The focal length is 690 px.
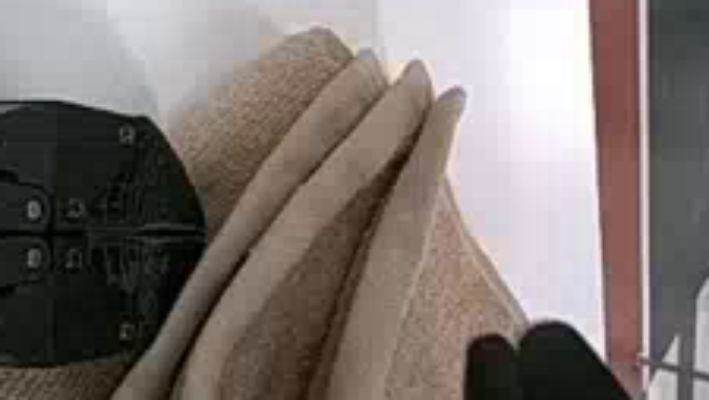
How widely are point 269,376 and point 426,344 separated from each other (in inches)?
3.84

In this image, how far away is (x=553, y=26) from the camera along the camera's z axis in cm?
41.1

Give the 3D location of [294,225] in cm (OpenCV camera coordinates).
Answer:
(-1.8, 0.8, 21.8)

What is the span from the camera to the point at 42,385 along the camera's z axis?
0.611 feet

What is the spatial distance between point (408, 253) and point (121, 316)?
3.86 inches

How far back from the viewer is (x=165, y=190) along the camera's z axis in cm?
19.3

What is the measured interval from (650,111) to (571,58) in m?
2.712

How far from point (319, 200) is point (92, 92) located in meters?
0.074

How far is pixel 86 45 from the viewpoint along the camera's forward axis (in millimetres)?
206

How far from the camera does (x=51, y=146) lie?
6.45 inches

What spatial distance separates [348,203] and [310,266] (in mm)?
27

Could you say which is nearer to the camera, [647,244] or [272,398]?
[272,398]

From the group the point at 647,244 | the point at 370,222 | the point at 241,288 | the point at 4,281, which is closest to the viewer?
the point at 4,281

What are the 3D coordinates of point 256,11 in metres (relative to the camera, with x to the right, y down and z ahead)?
(-0.033, -0.066, 0.246)

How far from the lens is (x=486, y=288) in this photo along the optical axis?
339 millimetres

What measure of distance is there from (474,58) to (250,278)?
0.646 ft

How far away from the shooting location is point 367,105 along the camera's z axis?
25.2 centimetres

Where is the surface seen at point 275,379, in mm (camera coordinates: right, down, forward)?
(-26, 60, 229)

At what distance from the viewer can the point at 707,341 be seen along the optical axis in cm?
436.3

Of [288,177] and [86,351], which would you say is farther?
[288,177]

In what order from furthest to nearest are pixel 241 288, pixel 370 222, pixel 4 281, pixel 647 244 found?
pixel 647 244 → pixel 370 222 → pixel 241 288 → pixel 4 281

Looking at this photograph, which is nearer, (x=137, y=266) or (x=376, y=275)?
(x=137, y=266)

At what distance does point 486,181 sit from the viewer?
38.1cm
